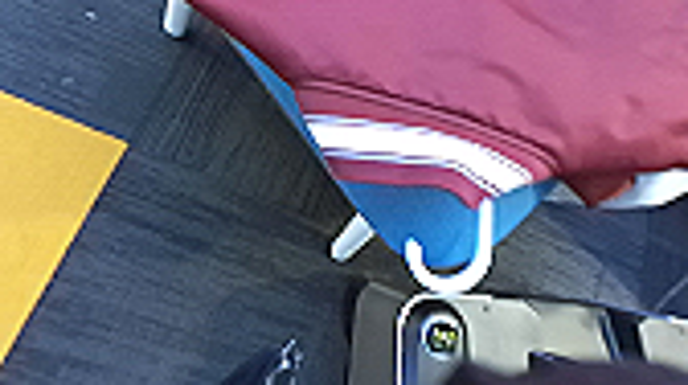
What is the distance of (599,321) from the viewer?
0.63 m

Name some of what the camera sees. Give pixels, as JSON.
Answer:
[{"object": "hanger", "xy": [448, 284]}, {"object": "garment", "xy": [493, 67]}]

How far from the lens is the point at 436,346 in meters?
0.50
